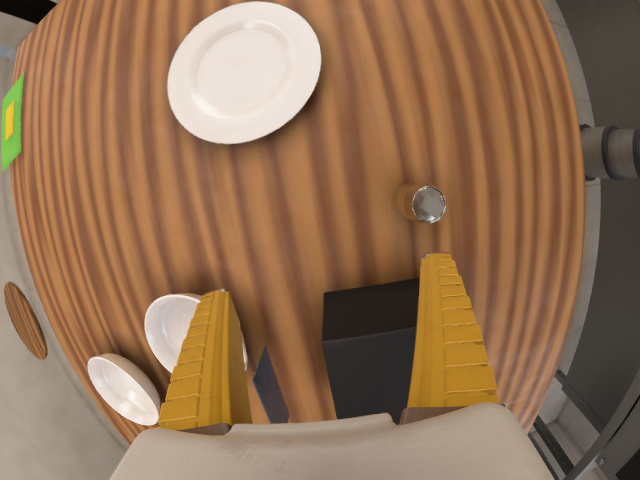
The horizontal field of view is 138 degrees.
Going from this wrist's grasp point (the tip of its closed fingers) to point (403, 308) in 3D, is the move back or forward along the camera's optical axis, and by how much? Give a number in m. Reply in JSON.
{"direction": "forward", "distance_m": 0.070}

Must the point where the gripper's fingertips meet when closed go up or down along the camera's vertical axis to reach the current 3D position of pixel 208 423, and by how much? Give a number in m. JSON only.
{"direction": "down", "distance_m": 0.017}

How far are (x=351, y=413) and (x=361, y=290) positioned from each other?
13.5 cm

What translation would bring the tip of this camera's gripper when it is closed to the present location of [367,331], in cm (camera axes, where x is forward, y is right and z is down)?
(4.5, 3.6, 4.3)

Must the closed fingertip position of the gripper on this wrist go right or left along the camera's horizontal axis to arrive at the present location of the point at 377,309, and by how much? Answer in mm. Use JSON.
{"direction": "right", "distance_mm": 51}

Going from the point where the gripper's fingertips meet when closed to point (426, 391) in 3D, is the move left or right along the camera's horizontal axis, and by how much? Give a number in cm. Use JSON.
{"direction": "right", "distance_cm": 2.3}

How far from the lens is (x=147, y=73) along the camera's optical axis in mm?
244

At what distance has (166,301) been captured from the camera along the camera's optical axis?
0.283m

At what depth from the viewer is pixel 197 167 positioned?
273 millimetres

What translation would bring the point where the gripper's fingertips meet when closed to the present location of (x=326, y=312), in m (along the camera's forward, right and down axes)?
(0.089, 0.002, 0.038)

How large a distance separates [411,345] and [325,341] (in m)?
0.074

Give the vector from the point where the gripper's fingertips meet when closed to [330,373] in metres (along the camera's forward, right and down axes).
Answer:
(0.049, 0.005, 0.085)

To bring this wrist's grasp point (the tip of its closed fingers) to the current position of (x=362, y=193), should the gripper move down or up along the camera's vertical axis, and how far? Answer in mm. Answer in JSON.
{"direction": "up", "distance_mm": 82}

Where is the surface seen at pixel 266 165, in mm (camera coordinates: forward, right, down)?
(272, -57, -79)

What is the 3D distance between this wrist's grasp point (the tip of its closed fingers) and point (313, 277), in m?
0.135

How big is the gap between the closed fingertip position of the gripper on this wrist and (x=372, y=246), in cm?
13.8

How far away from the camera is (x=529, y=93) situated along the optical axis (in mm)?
234

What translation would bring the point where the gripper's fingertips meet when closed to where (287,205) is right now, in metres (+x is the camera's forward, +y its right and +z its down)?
(0.116, -0.039, -0.070)

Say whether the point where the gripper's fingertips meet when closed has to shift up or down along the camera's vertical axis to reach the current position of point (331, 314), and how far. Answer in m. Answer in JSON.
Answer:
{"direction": "down", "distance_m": 0.038}
